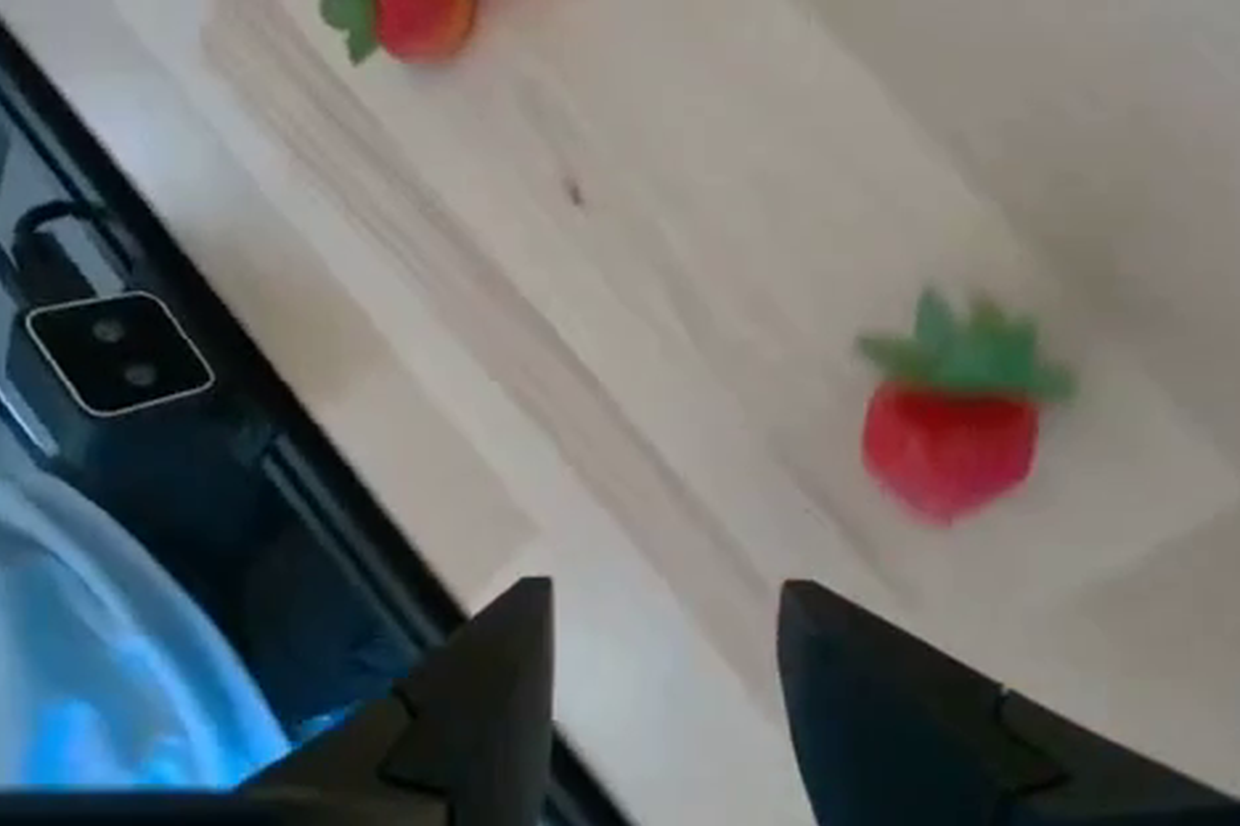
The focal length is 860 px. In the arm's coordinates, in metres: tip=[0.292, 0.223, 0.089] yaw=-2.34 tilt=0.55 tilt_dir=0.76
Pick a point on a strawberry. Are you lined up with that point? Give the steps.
Strawberry: pixel (965, 387)
Spot straight below the gripper: (860, 449)
Offset right in the image ~ 0.016 m
Offset up in the image ~ 0.013 m
Image right, in the arm's axes = (cos(yaw), sin(yaw)) = (cos(-2.34), sin(-2.34)) = (-0.696, -0.718)
Image up, in the arm's axes = (-sin(yaw), cos(yaw)) = (0.718, -0.696)
Move = offset right * image right + offset up * image up = 0.016 * (-0.696, -0.718) + 0.013 * (0.718, -0.696) = (-0.002, -0.021) m
Target = tip + move = (0.292, 0.223) + (-0.002, -0.021) = (0.290, 0.202) m
Length of the move = sqrt((-0.002)**2 + (-0.021)**2) = 0.021 m
Lined up (within 0.02 m)? 0.021 >= 0.02, so no
